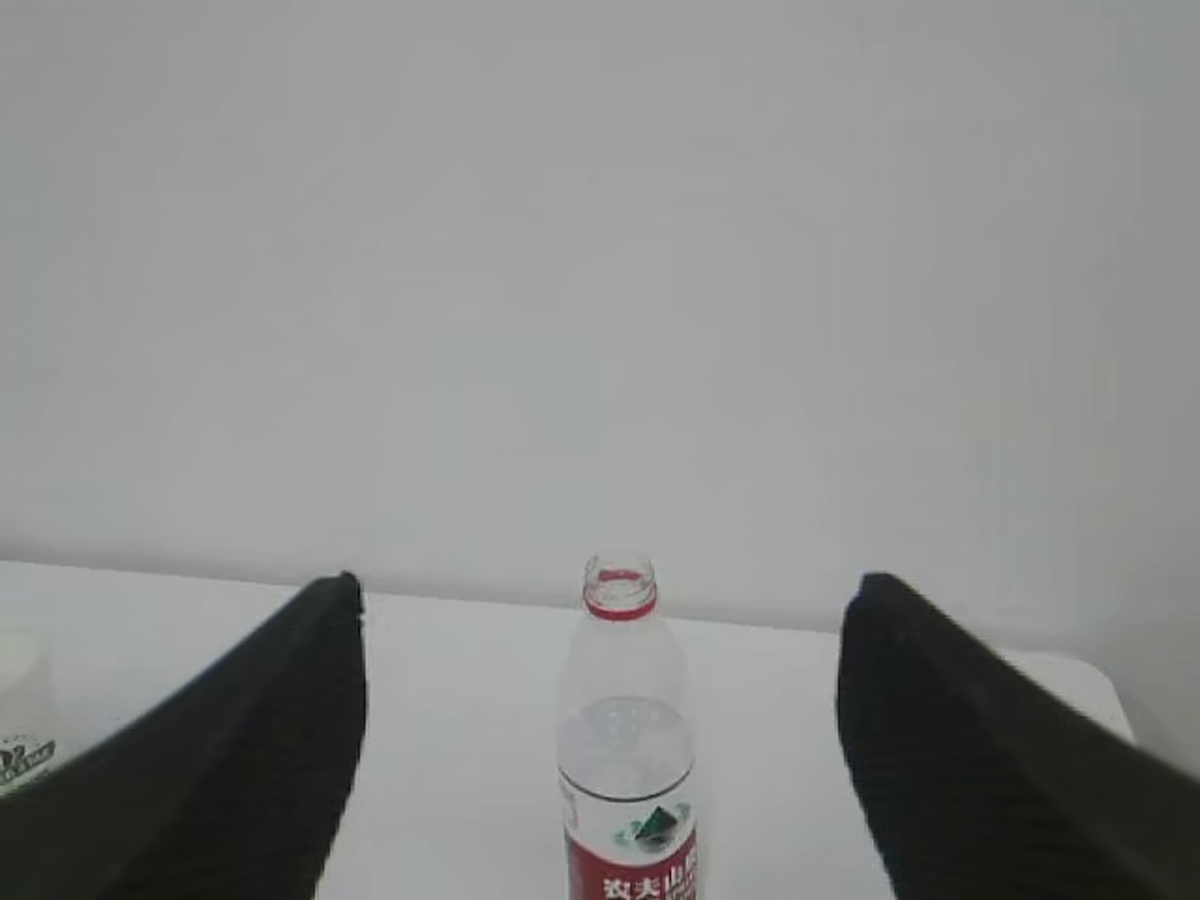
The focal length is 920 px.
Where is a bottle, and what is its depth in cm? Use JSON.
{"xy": [630, 769], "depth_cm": 39.7}
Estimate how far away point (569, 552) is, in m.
0.72
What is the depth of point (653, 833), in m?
0.41
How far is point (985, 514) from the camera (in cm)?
63.7
